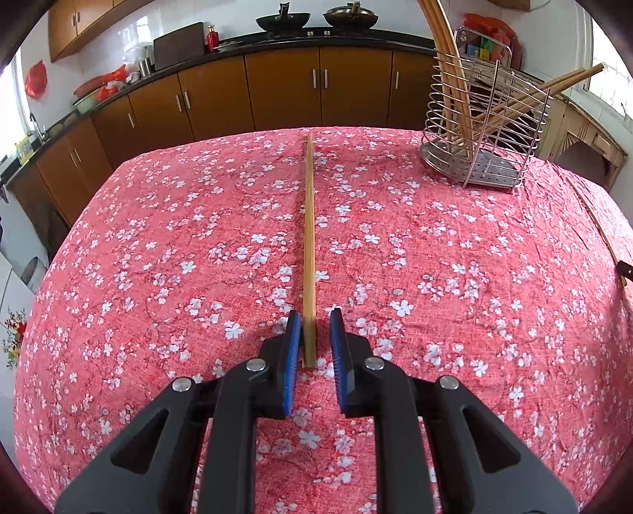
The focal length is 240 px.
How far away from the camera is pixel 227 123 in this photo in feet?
3.82

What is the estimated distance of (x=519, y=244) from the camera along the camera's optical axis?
0.526 feet

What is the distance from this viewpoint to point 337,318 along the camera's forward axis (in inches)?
4.29

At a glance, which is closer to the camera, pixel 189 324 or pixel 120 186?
pixel 189 324

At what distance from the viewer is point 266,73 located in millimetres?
958

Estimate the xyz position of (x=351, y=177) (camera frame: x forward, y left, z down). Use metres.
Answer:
(0.216, -0.033, -0.073)

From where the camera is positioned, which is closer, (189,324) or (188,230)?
(189,324)

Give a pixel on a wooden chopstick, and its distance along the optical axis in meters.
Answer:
(309, 245), 0.160 meters

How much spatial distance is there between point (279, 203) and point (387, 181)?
0.10m

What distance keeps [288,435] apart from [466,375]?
9.8cm

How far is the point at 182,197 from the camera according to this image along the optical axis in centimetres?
21.0

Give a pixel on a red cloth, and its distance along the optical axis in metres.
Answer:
(158, 245), 0.170 metres

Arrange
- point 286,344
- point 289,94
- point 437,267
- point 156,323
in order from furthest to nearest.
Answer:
point 289,94, point 437,267, point 156,323, point 286,344

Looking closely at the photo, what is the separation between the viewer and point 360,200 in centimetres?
19.5

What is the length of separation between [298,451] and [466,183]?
0.26 metres

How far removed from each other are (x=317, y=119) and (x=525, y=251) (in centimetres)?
129.8

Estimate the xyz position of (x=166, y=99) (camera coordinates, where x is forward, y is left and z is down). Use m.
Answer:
(0.962, 0.835, -0.886)

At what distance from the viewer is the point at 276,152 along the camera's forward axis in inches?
9.99

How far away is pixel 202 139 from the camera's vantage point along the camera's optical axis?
1216 mm

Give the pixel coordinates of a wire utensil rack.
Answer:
[481, 138]
